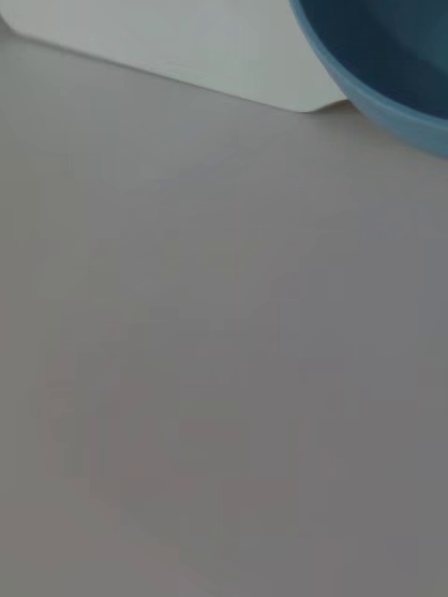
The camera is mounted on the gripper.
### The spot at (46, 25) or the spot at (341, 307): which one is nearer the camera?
the spot at (341, 307)

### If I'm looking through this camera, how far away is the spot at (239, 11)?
approximately 43.5 centimetres

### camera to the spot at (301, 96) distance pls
approximately 45.6 centimetres

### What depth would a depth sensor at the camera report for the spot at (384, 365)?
approximately 31.1 centimetres

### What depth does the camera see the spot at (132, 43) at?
approximately 52.9 centimetres

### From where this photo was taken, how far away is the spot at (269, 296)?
approximately 35.1 centimetres

